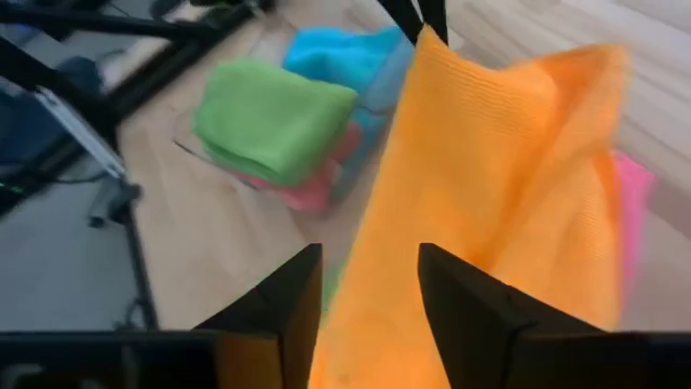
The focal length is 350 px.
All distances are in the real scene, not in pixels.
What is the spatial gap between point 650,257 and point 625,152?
0.088 m

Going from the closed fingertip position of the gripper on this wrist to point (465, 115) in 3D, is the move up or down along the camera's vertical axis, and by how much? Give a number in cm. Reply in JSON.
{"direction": "up", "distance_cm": 6.1}

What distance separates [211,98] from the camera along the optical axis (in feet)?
1.120

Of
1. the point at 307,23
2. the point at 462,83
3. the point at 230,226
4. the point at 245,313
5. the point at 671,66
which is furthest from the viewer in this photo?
the point at 307,23

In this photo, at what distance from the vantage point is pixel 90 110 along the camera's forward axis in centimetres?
54.7

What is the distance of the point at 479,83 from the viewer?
6.86 inches

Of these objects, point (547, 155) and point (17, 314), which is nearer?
point (547, 155)

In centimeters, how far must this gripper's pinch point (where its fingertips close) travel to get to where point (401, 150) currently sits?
9.6

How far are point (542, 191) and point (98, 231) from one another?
205.5 cm

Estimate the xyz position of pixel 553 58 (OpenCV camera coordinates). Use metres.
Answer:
(0.122, -0.080, 0.200)

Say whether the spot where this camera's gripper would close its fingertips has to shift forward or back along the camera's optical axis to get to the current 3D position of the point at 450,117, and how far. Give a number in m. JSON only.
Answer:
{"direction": "forward", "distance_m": 0.073}

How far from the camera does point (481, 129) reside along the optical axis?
184 mm

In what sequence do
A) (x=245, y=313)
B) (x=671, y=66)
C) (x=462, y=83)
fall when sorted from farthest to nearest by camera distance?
1. (x=671, y=66)
2. (x=462, y=83)
3. (x=245, y=313)

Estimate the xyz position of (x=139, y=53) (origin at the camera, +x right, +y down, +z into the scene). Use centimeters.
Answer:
(-36.3, -25.9, 62.5)

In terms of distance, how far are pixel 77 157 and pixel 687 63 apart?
79.9 centimetres

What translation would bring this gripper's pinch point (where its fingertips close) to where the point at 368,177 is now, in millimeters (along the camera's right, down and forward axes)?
(18, -39, 259)

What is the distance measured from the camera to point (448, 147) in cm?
19.1

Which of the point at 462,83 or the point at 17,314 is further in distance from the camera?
the point at 17,314

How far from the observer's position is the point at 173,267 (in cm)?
41.9

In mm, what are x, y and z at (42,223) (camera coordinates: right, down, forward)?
(-1698, 148, 1967)

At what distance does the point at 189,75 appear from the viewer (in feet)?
1.860

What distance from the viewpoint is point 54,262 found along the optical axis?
1.790 m

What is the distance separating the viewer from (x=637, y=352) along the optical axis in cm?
3.7

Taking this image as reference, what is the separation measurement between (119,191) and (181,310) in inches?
8.97

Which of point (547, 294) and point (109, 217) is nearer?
point (547, 294)

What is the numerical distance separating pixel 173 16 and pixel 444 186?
69.3cm

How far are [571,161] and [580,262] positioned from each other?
7.5 cm
